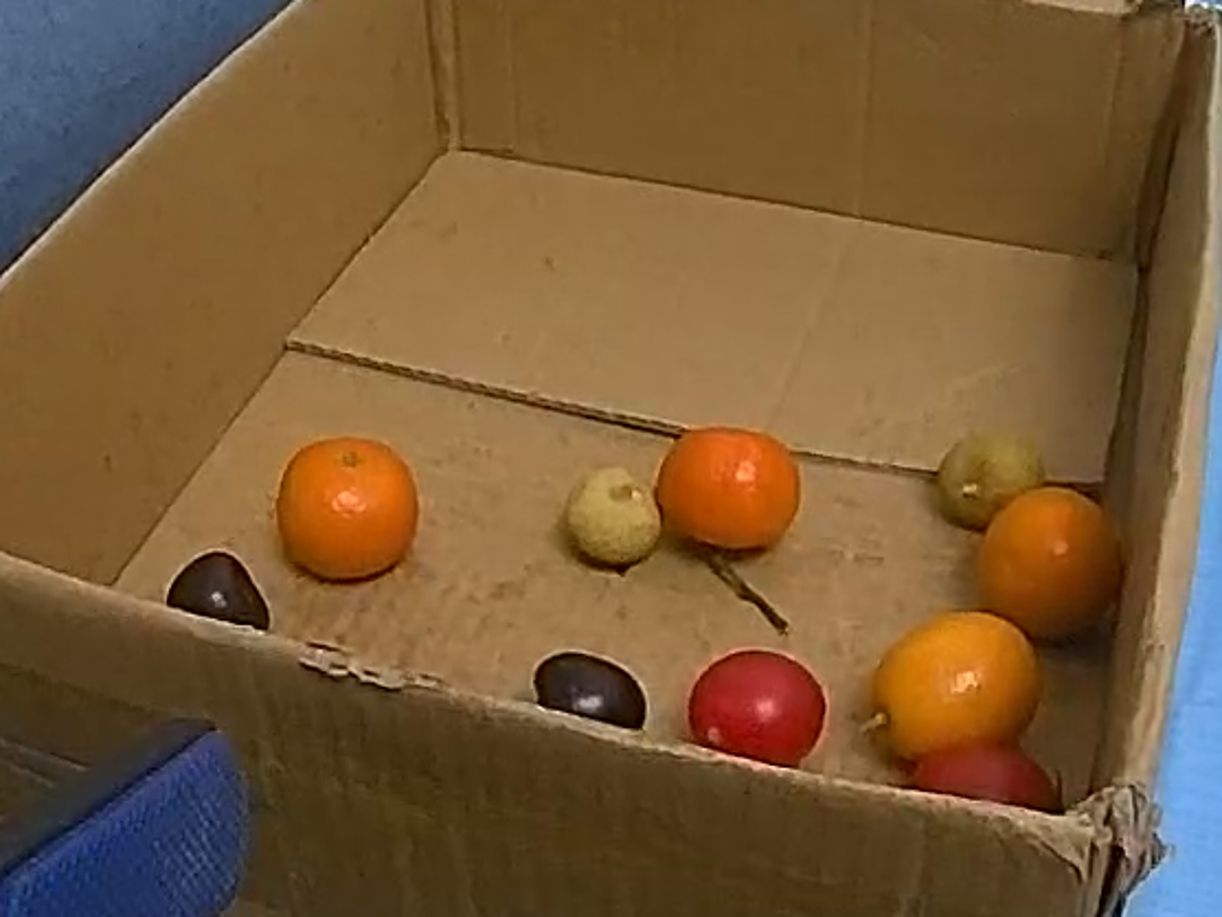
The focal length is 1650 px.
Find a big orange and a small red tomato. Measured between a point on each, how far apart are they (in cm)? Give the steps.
Big orange: at (352, 499), depth ≈ 41.6 cm
Small red tomato: at (753, 707), depth ≈ 36.9 cm
Gap in the image plane ≈ 11.3 cm
Depth gap = 41.6 − 36.9 = 4.7 cm
Distance = √(gap in the image plane² + depth gap²) = √(11.3² + 4.7²) = 12.2 cm
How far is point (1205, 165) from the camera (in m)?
0.424
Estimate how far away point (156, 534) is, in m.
0.438
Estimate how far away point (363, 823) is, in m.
0.293
